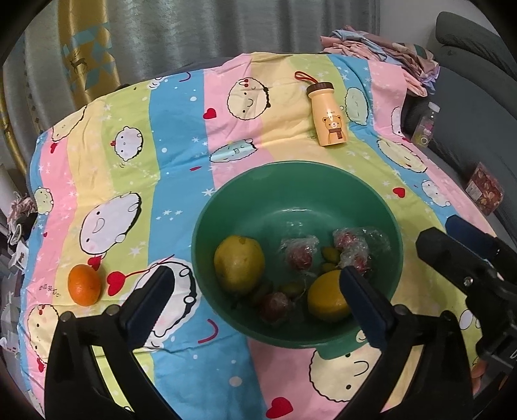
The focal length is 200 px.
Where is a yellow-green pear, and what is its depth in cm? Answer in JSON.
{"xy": [239, 263], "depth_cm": 19.1}
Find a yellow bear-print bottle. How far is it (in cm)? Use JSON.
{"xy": [329, 119], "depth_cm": 36.0}
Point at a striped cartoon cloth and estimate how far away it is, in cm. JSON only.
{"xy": [135, 155], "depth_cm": 36.5}
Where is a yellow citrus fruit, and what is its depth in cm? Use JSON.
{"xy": [326, 300], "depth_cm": 16.1}
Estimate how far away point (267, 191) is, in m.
0.258
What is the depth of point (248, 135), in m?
0.406
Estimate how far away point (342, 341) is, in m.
0.110
